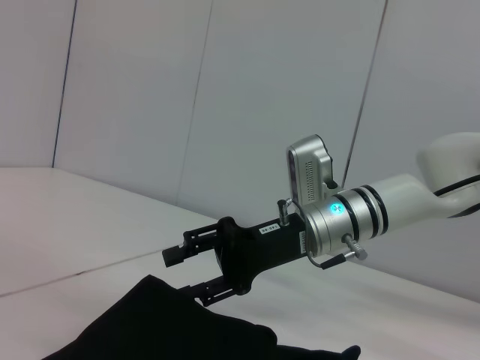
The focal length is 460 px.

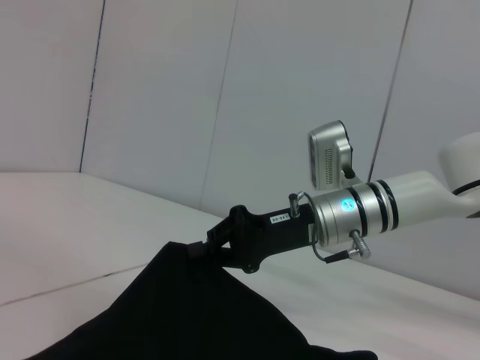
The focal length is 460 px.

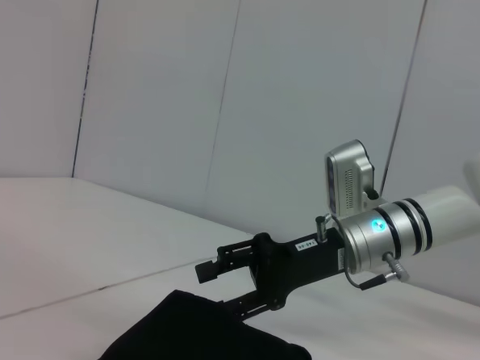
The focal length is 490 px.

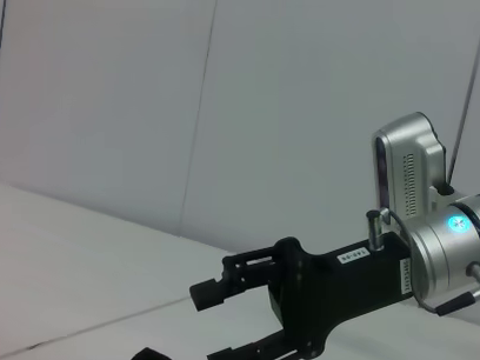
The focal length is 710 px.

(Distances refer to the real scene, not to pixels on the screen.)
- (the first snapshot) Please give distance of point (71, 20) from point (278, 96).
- The vector from point (71, 20) to point (278, 96) has a length of 56.9 cm.
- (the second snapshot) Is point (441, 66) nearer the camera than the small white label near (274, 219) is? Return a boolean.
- false
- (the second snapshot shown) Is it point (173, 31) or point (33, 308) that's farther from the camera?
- For point (173, 31) versus point (33, 308), the deeper object is point (173, 31).
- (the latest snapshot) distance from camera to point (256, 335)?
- Seen from the camera, point (256, 335) lies at a depth of 69.5 cm.
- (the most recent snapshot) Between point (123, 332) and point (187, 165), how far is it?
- As the crow flies, point (187, 165) to point (123, 332) is 44.3 cm.
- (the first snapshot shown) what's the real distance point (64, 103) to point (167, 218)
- Point (167, 218) lies at a distance from point (64, 103) of about 46.1 cm.
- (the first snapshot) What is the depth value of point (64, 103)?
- Along the camera's viewing axis, point (64, 103) is 117.6 cm out.
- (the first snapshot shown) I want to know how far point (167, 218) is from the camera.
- The range from the camera to point (167, 218) is 95.2 cm.
